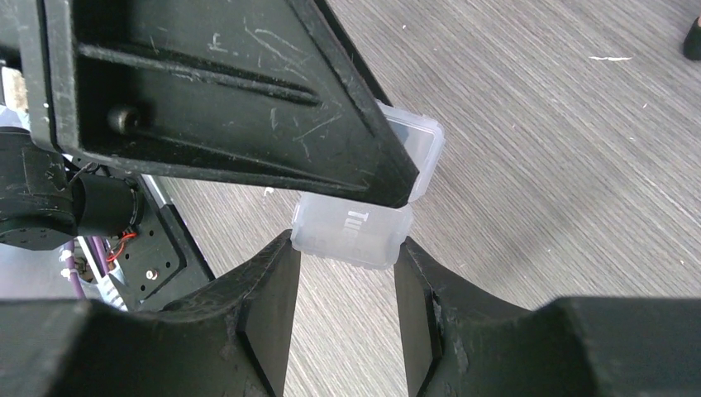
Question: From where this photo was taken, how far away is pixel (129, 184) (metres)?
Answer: 0.374 m

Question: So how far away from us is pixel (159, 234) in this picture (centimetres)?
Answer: 36.2 cm

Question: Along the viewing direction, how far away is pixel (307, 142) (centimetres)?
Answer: 9.2 cm

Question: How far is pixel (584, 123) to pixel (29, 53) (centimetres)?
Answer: 30.2 cm

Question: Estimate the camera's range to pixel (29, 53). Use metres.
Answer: 0.069 m

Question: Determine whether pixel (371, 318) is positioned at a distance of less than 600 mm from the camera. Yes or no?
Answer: yes

